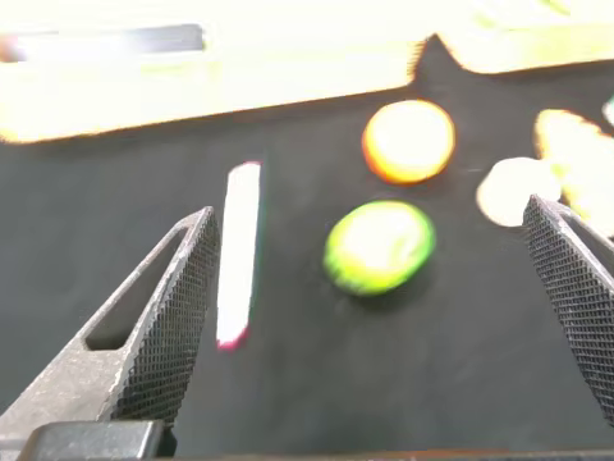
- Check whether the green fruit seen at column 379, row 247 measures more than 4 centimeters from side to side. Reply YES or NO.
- YES
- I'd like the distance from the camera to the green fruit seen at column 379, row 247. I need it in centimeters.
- It's roughly 28.7 centimeters from the lens.
